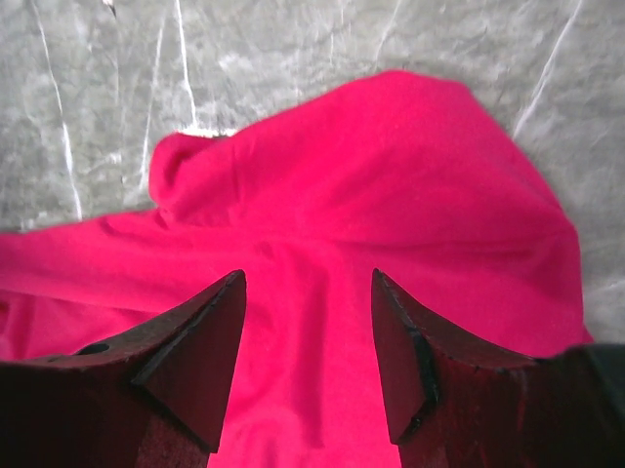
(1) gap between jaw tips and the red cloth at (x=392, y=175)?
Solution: 70 mm
